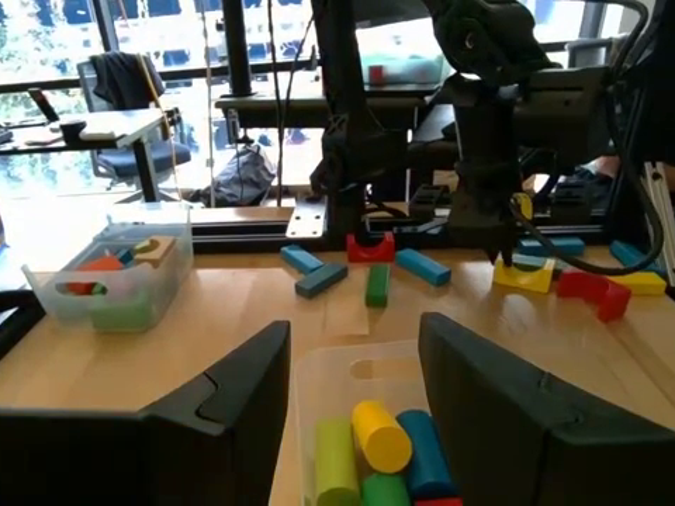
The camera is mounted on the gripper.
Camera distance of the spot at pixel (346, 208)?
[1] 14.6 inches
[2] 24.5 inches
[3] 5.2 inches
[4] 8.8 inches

[2]

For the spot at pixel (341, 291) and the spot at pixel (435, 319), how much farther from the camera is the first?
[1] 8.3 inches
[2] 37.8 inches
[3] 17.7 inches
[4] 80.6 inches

[3]

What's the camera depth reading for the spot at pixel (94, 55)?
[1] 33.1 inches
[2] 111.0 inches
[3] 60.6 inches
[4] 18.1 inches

[2]

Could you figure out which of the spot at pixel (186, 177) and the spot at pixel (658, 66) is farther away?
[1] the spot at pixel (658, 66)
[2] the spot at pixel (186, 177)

[2]

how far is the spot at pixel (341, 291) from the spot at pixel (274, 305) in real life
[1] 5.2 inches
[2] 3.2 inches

[2]

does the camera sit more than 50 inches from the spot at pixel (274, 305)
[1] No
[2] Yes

[1]

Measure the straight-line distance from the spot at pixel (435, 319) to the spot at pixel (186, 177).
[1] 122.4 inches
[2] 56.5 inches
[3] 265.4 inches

[1]

